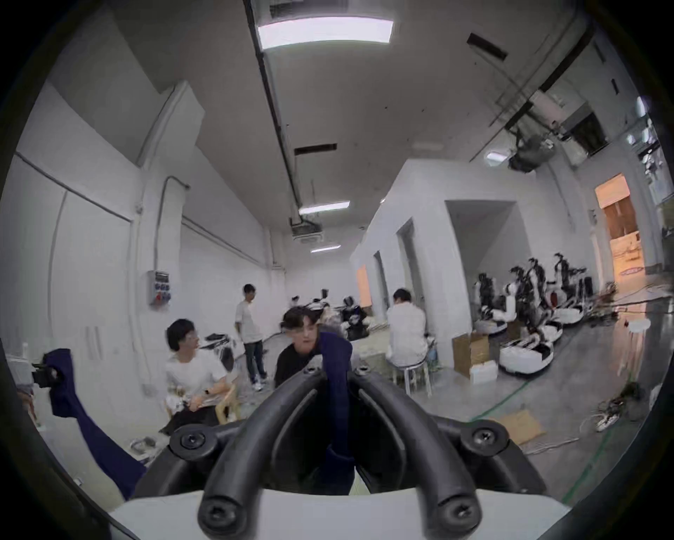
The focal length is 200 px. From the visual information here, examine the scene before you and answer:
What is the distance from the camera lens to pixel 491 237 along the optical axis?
3.597 m

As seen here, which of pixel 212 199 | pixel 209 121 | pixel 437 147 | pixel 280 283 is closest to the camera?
pixel 209 121

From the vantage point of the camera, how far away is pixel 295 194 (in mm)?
4405

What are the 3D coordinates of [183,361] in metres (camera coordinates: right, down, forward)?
(-1.145, 0.675, 1.101)

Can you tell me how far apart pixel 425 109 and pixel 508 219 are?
3.360 m

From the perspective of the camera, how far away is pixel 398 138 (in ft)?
15.942

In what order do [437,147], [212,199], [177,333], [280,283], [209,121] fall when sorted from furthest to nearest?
[280,283]
[437,147]
[212,199]
[209,121]
[177,333]

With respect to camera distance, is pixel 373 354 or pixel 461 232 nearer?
pixel 373 354

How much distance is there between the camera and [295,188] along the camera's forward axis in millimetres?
4236

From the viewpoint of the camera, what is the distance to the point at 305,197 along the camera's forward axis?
767.1cm

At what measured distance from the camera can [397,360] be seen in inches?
71.69

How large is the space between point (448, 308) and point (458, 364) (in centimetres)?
76.0

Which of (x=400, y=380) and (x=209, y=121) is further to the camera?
(x=209, y=121)

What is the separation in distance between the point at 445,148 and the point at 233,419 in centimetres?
806.1

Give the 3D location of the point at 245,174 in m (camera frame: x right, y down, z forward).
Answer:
(-2.852, -2.979, 5.323)

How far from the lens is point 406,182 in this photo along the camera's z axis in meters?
2.848

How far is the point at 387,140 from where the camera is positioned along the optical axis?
492.9 centimetres

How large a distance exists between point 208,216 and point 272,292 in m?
5.305

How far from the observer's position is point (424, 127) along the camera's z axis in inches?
172.47

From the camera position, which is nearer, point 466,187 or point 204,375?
point 204,375

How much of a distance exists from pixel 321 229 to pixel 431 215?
4.133 metres

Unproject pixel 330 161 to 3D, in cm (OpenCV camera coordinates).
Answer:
(-21.8, -343.6, 570.1)

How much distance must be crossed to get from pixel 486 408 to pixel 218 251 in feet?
19.957
